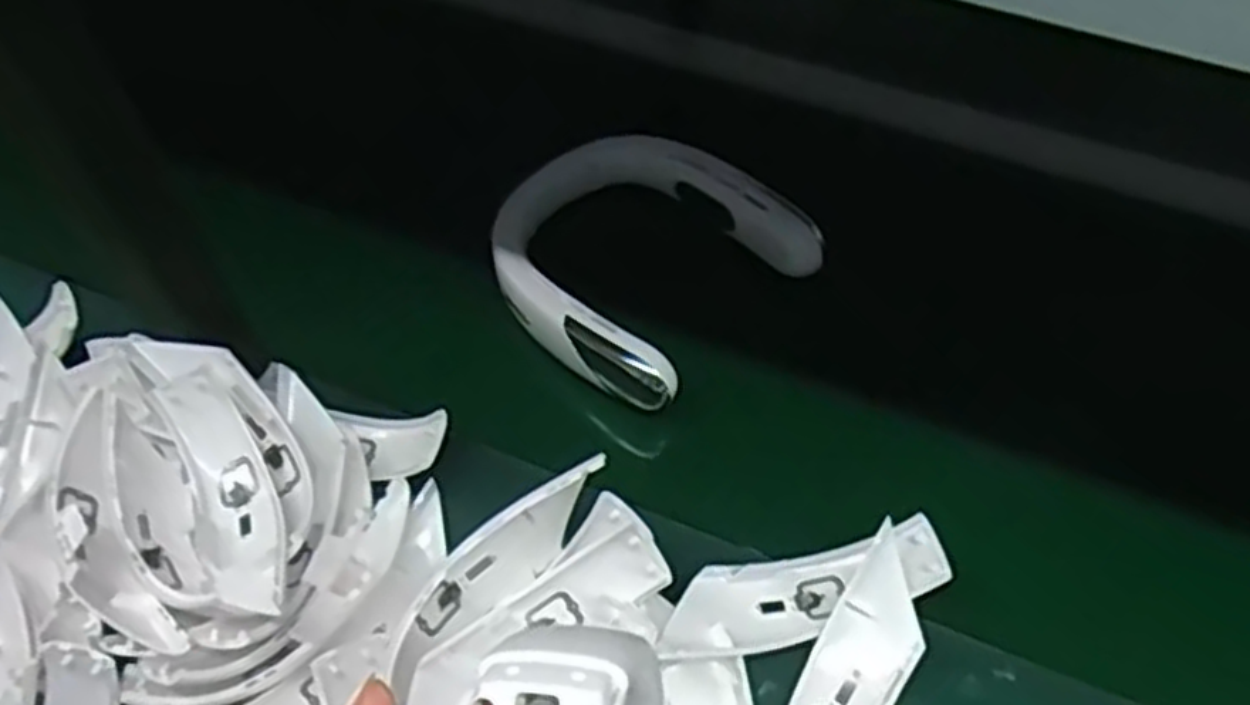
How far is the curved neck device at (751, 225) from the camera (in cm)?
72.5
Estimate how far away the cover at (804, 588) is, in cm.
56.9
